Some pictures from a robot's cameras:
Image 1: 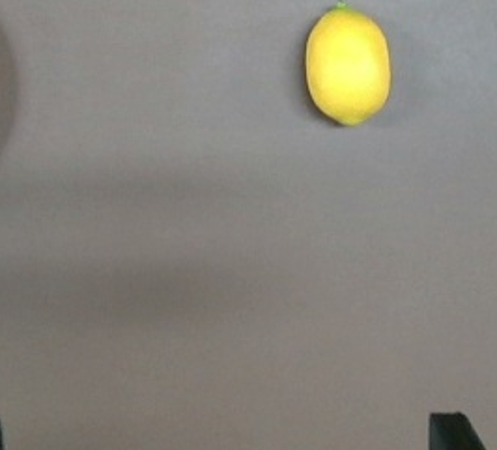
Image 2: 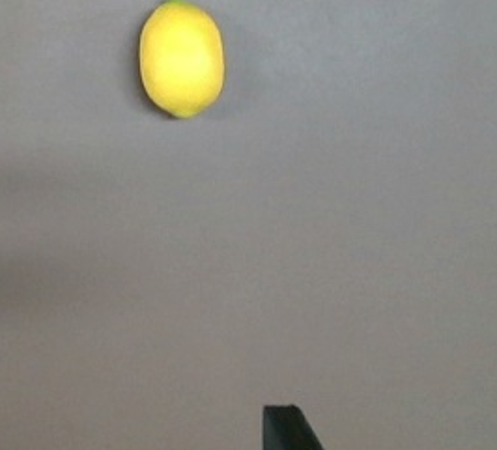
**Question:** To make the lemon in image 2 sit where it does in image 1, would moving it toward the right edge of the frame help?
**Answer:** Yes.

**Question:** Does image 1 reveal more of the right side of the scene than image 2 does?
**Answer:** No.

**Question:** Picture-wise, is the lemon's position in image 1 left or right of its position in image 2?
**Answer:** Right.

